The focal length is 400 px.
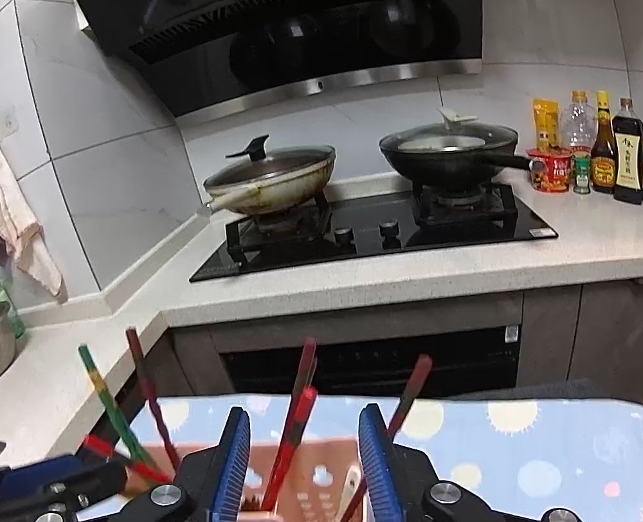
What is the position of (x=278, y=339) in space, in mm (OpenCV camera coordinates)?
(-81, 145, 732)

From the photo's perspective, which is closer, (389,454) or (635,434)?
(389,454)

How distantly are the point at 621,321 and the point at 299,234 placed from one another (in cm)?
71.9

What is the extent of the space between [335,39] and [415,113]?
313 millimetres

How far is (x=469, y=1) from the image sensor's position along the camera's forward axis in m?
0.768

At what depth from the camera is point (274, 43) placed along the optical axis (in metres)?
0.915

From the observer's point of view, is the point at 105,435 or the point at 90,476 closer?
the point at 90,476

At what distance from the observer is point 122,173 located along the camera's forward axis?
2.866 feet

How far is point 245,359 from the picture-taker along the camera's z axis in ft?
2.514

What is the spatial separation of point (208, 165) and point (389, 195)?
22.62 inches

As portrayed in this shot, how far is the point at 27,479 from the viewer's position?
0.452 ft

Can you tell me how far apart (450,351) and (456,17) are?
0.792m

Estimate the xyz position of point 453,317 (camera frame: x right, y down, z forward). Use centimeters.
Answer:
(23.1, 9.4, 66.6)

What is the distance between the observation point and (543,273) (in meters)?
0.595

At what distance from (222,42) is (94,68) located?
324 mm

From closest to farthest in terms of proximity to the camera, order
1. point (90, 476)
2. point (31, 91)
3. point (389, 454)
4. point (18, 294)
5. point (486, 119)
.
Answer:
point (389, 454)
point (90, 476)
point (31, 91)
point (18, 294)
point (486, 119)

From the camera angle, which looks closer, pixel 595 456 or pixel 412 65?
pixel 595 456

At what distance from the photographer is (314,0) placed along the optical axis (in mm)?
798

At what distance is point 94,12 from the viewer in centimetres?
68.9

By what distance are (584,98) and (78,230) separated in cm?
130.3

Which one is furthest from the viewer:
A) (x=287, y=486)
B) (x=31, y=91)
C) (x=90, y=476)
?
(x=31, y=91)

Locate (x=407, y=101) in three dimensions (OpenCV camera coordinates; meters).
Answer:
(0.246, -0.462, 1.061)

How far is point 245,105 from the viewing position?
42.46 inches
